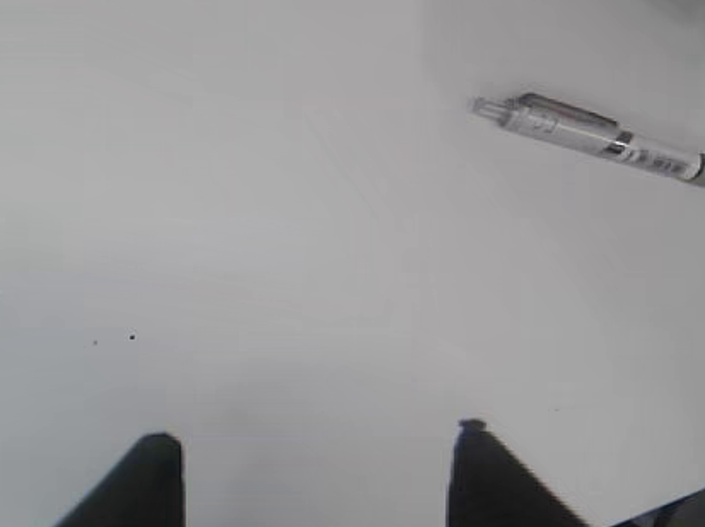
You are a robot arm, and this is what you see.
wrist-cam gripper alignment to the grey pen near <547, 120>: right 0.088 m and up 0.012 m
the grey pen near <547, 120> camera range: 0.318 m
